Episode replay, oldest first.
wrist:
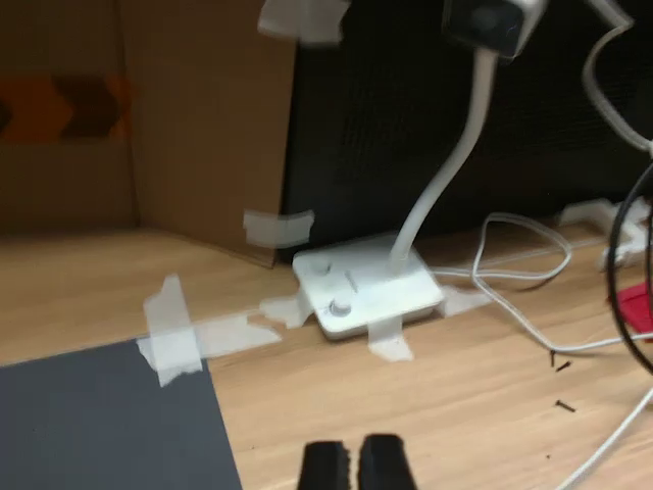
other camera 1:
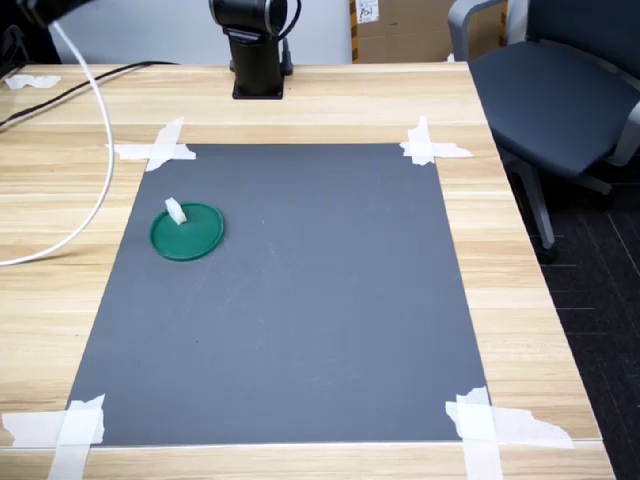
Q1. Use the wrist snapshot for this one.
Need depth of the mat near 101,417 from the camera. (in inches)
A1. around 16.2 inches

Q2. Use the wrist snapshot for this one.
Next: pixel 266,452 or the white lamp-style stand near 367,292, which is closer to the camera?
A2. pixel 266,452

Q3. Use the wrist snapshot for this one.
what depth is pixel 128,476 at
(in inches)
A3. around 15.2 inches

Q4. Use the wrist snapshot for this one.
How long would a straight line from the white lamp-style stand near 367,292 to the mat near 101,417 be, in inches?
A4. around 8.4 inches

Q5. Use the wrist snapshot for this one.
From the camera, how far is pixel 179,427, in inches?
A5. around 16.2 inches

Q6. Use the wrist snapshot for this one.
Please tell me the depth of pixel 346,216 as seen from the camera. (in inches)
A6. around 20.5 inches

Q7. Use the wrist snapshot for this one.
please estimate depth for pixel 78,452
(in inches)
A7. around 15.4 inches

